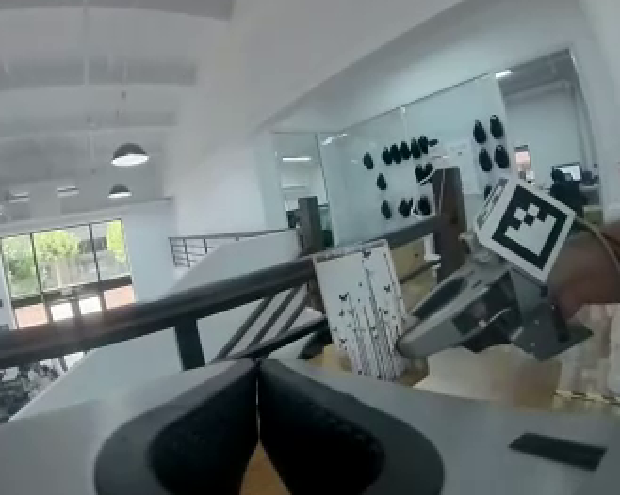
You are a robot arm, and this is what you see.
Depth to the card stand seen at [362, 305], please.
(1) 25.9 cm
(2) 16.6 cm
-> 1
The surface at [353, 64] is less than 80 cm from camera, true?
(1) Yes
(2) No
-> 2
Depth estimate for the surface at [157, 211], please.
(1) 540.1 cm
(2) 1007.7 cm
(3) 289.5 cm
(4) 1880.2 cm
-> 1
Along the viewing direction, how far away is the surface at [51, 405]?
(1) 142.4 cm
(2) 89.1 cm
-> 1
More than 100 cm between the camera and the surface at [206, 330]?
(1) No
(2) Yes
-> 2
